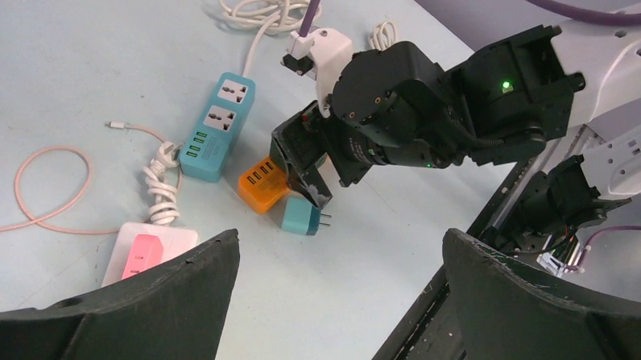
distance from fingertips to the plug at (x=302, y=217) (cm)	28.6
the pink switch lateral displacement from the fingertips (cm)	left by 17.6
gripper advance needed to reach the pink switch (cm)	7.7
